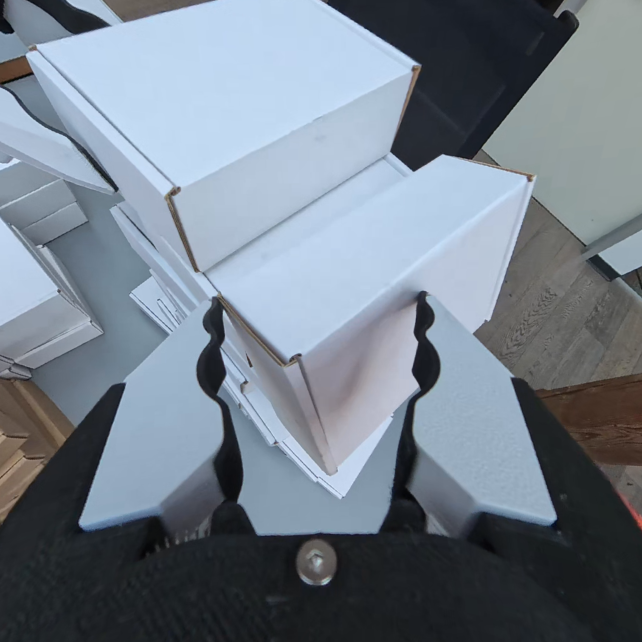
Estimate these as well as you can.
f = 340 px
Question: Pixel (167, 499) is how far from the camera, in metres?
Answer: 0.062 m, roughly.

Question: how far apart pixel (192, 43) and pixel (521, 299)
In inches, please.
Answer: roughly 75.7 in

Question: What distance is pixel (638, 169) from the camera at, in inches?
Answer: 64.4 in.

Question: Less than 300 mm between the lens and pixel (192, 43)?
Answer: Yes

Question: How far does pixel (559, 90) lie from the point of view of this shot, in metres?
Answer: About 1.666 m from the camera.

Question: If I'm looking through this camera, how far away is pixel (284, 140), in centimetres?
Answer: Roughly 15.0 cm.

